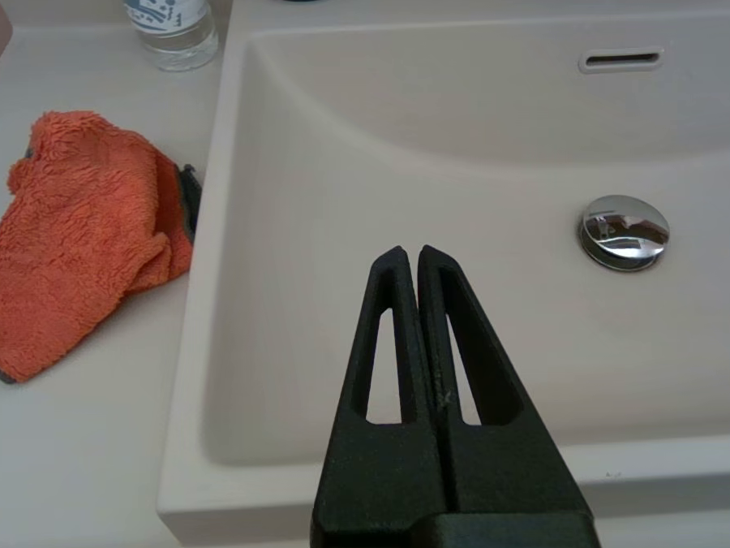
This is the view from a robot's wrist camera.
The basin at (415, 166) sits 18.3 in from the camera.
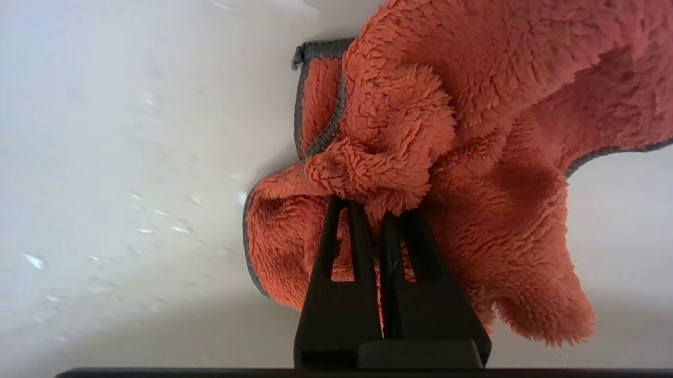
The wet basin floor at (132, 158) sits 5.4 in from the camera.
